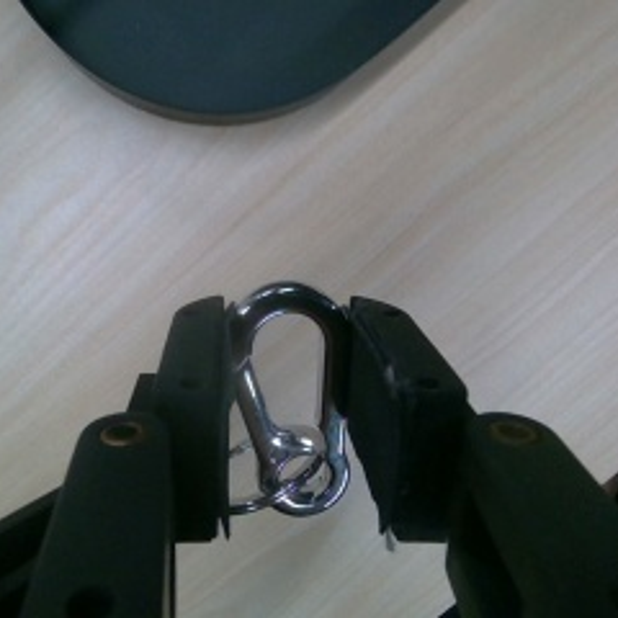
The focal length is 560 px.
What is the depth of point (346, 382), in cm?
11.2
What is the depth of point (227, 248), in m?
0.216
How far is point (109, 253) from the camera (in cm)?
21.4
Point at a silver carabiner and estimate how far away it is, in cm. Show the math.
Location: (284, 444)
Edge pixels: (289, 284), (289, 513)
Apparent size = 513 - 284 = 229 px
True size ~ 5.1 cm
Depth = focal length * true size / apparent size = 560 * 5.1 / 229 = 12.5 cm
